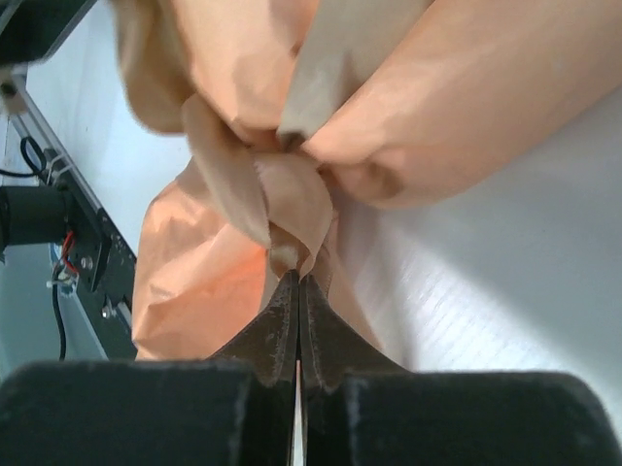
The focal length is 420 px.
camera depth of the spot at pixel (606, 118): 13.5 centimetres.
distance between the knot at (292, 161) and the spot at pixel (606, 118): 10.3 centimetres.
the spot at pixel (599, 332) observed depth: 14.0 centimetres.
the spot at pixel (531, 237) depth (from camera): 15.2 centimetres.
